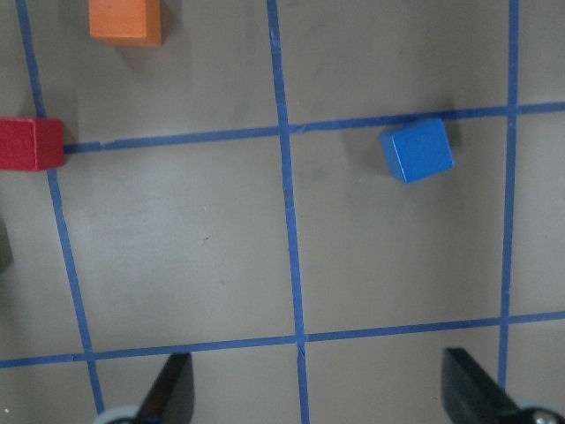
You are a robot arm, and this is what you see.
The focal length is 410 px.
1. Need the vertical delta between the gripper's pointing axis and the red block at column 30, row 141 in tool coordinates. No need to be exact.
Up by 10 cm.
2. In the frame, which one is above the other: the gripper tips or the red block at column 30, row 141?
The red block at column 30, row 141.
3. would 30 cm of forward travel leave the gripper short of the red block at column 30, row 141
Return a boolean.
False
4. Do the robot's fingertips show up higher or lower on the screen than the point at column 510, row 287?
Lower.
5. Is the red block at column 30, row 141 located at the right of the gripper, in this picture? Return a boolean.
False
